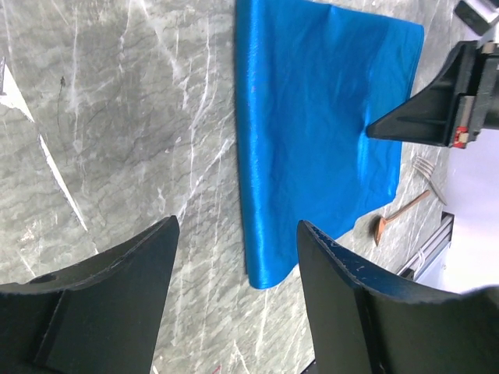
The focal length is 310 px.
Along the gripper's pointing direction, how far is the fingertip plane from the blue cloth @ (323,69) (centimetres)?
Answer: Approx. 19.2 cm.
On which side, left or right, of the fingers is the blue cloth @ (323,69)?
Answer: Looks like right.
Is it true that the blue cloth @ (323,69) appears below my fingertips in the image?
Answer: No.
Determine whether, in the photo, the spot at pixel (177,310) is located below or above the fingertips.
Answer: The spot at pixel (177,310) appears below the fingertips in the photo.
